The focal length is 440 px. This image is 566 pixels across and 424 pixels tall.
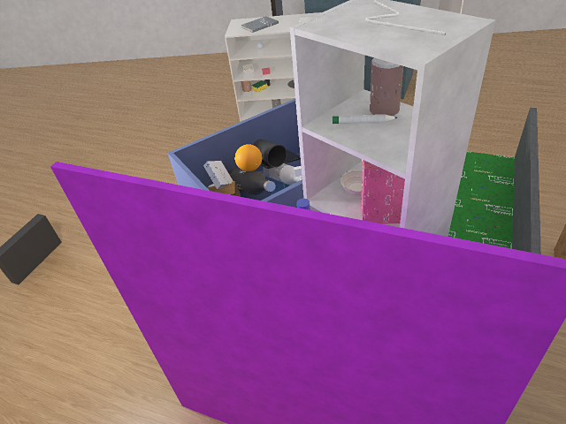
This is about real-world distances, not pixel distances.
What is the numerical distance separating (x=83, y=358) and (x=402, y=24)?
77.07 inches

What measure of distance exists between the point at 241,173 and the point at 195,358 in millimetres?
615

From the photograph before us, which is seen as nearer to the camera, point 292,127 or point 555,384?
point 292,127

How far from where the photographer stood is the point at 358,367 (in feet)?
3.562

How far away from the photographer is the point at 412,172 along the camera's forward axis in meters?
0.821

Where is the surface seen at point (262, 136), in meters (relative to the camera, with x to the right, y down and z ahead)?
(-0.072, -0.263, 1.544)

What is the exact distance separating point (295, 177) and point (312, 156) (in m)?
0.304

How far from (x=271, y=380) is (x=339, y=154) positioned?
0.702 m

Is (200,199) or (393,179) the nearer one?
(200,199)

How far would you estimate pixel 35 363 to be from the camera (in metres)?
2.042

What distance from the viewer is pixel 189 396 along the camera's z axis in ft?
5.600

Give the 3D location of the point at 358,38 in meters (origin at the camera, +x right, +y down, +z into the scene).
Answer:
(0.133, -0.306, 0.780)

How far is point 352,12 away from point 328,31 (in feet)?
0.333

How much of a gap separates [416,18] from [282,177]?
0.685 m

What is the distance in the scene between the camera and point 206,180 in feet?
4.935

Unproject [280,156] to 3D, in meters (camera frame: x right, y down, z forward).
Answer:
(-0.007, -0.182, 1.458)

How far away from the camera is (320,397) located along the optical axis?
127.8 cm

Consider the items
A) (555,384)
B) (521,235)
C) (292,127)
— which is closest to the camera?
(521,235)

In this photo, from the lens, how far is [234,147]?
1.501 m

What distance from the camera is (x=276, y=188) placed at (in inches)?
60.06

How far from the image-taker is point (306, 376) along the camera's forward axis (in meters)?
1.226

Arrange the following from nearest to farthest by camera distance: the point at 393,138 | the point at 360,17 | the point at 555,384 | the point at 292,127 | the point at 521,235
the point at 360,17 → the point at 393,138 → the point at 521,235 → the point at 292,127 → the point at 555,384

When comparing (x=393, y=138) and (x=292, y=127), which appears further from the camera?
(x=292, y=127)
